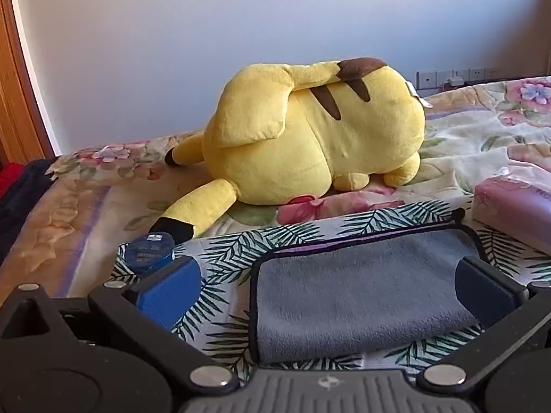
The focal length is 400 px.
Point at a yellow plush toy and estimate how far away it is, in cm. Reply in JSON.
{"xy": [311, 129], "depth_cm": 64.3}
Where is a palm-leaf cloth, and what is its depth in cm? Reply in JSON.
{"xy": [231, 252], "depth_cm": 53.8}
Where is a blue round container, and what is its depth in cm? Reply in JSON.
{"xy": [149, 252], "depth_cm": 44.5}
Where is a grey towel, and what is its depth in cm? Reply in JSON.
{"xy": [359, 295], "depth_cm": 43.8}
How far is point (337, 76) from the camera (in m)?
0.645
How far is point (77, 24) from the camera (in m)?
1.374
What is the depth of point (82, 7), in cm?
134.5
